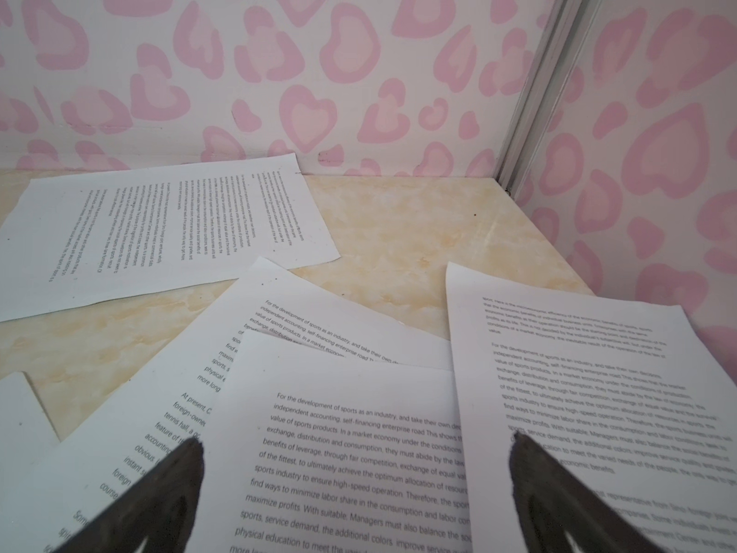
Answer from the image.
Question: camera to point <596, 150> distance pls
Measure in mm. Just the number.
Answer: 350

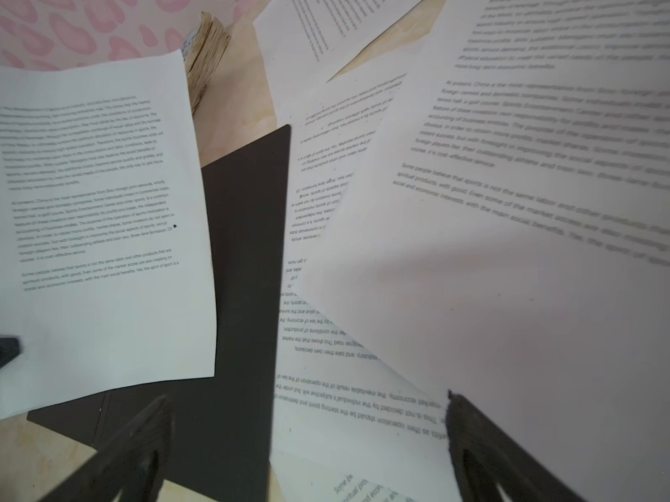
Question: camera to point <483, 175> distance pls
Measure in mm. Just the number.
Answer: 181

